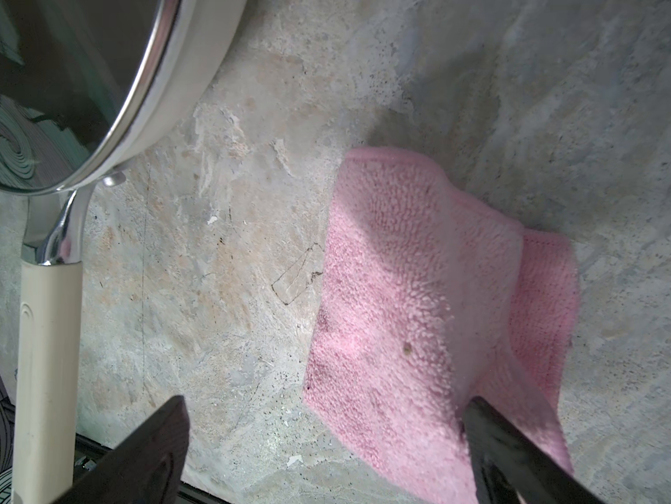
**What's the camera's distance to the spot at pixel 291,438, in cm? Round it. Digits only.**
25

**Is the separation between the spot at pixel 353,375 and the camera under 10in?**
yes

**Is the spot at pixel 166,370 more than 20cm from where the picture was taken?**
yes

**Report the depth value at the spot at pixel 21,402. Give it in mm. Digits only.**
173

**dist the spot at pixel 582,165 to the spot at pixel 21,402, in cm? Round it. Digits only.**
33

